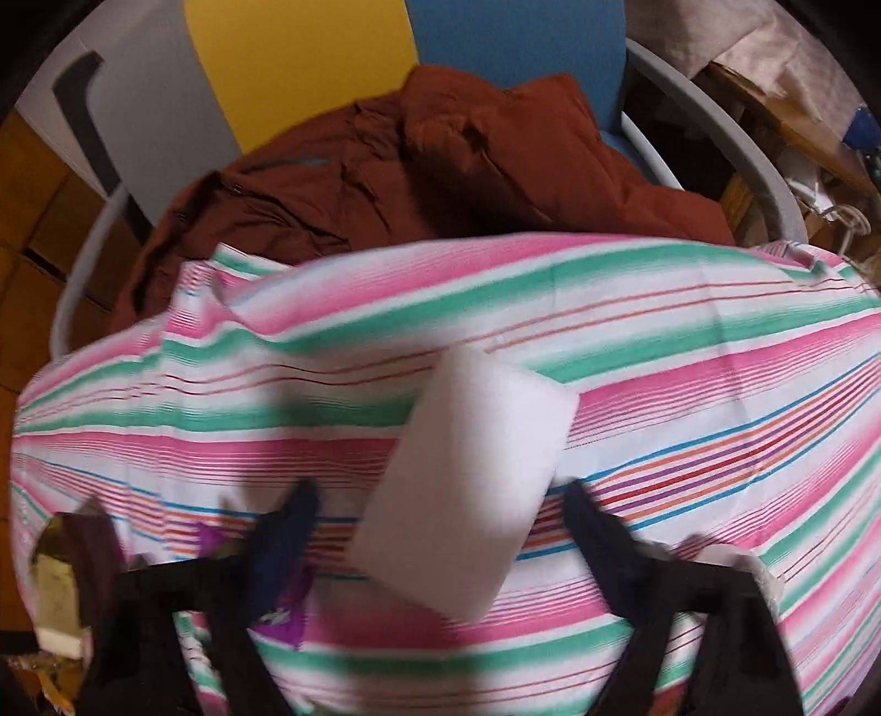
Depth comparison of the white block at (468, 479) and the rust-brown garment at (441, 166): the farther is the rust-brown garment.
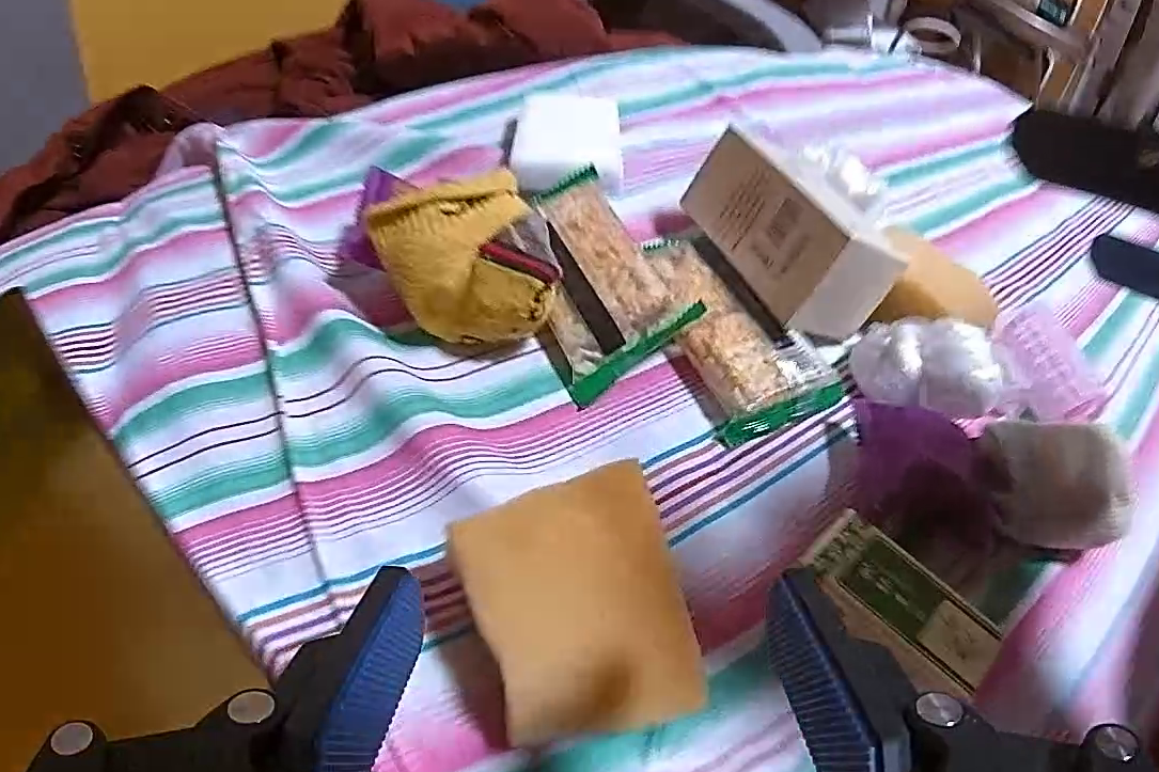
Depth comparison of the small tan pillow-shaped sponge at (578, 600) and the purple pouch at (913, 460): the farther is the purple pouch.
